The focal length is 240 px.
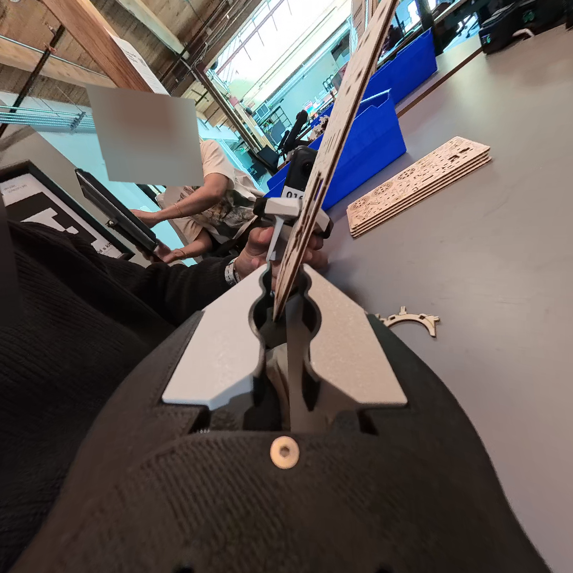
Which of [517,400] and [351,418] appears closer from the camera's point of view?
[351,418]

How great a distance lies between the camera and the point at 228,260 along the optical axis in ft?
1.302

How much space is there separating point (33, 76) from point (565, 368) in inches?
178.59

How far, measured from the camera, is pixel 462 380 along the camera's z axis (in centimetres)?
13.9

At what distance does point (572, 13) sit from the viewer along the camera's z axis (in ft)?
1.154

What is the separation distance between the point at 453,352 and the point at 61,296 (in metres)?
0.370

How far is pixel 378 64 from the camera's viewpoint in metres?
2.749

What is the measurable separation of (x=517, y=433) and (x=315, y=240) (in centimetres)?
22.7

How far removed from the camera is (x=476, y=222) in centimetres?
21.5

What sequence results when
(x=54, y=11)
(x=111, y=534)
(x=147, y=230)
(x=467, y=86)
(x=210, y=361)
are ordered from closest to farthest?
(x=111, y=534), (x=210, y=361), (x=467, y=86), (x=147, y=230), (x=54, y=11)

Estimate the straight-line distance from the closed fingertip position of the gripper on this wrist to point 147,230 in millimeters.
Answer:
889

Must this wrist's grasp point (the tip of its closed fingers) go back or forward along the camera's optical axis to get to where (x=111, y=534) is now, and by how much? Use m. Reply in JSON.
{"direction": "back", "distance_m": 0.113}

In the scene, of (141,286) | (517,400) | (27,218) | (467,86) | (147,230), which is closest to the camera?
(517,400)

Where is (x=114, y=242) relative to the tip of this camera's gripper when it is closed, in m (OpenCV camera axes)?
(-0.499, -0.114, 0.544)

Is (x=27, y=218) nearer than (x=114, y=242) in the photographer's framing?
Yes

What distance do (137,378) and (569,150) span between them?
1.132 feet

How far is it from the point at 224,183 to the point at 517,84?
1099mm

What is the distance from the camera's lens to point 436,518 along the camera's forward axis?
0.042 m

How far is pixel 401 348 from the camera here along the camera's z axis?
7.9cm

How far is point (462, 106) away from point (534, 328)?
480 millimetres

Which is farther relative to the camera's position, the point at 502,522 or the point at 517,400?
the point at 517,400

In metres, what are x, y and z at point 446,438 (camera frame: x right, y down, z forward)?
(0.037, 0.035, 0.056)

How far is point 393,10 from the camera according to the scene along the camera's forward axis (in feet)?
0.278

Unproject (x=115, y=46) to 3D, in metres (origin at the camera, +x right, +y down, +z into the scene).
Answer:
(-0.993, -1.396, 1.398)

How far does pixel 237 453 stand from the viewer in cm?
5.0

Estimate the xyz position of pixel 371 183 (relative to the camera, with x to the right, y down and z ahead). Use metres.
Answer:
(0.157, -0.189, 0.443)

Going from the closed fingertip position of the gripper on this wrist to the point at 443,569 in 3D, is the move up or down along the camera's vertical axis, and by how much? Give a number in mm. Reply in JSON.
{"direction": "down", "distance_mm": 58}
